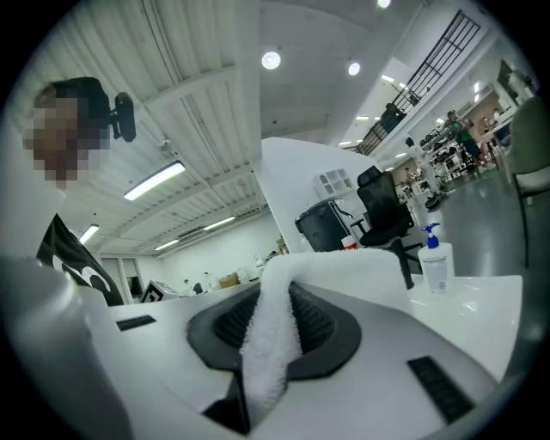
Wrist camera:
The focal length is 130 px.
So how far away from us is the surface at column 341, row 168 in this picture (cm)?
330.5 centimeters or so.
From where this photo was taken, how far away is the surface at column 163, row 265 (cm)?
It's about 434.0 centimeters away.
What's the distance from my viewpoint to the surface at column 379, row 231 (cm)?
It's roughly 121.5 centimeters from the lens.
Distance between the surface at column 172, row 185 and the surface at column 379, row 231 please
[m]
They're about 3.545 meters apart.
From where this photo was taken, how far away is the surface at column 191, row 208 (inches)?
Close to 133.9 inches.
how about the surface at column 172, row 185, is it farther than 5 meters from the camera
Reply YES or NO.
NO
